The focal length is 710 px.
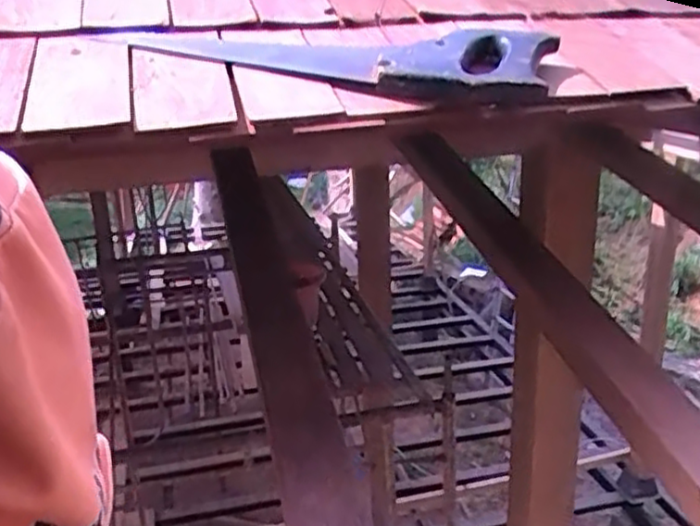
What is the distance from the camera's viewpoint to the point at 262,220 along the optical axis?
1083 mm

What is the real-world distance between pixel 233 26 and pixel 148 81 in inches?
5.36

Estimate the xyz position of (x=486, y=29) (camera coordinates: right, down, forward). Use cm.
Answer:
(12.8, -21.9, 66.6)

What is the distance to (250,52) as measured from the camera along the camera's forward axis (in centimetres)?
66.4

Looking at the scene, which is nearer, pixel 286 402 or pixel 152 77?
pixel 152 77

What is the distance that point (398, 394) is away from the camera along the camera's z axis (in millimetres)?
2725

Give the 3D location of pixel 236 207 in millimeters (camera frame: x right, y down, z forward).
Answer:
(-171, -83, 1075)

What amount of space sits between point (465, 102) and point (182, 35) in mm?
282

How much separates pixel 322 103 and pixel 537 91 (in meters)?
0.193

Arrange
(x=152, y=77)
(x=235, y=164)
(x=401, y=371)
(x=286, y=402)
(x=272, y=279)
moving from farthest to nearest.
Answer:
(x=401, y=371)
(x=235, y=164)
(x=272, y=279)
(x=286, y=402)
(x=152, y=77)

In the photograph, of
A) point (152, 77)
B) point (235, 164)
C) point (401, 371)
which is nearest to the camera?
point (152, 77)

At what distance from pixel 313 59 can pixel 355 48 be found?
4.0 cm

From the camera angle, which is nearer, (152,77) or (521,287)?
(152,77)

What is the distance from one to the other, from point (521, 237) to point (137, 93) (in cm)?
65.9

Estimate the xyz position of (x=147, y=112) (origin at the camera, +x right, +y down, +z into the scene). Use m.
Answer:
(-0.160, -0.119, 0.563)

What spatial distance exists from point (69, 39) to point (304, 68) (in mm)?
224

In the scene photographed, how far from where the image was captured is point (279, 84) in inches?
23.54

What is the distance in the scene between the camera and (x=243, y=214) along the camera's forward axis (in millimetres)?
1066

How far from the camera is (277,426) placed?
74.2cm

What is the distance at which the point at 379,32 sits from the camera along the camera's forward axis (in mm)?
695

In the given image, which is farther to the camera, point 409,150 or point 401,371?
point 401,371

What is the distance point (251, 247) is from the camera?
1034 millimetres

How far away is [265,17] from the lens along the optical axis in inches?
28.25
